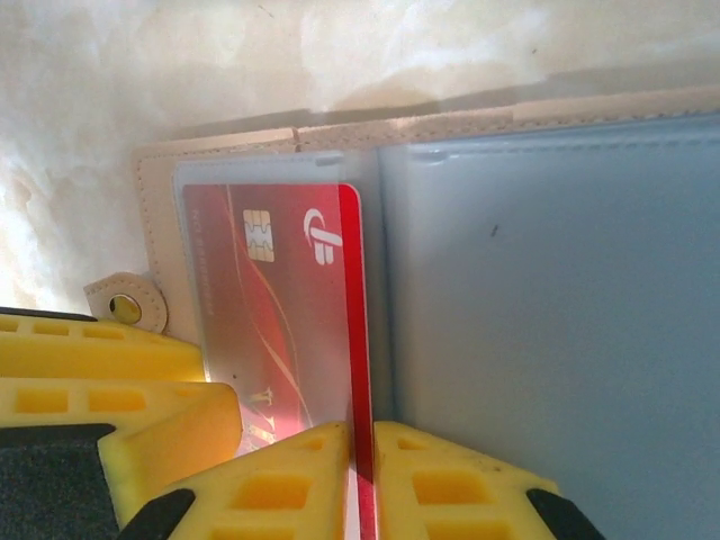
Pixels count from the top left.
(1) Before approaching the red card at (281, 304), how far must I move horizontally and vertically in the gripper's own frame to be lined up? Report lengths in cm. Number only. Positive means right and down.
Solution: (-1.8, -2.5)
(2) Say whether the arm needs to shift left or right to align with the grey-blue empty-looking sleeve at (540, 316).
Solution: right
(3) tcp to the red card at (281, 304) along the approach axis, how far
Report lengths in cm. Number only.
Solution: 1.6
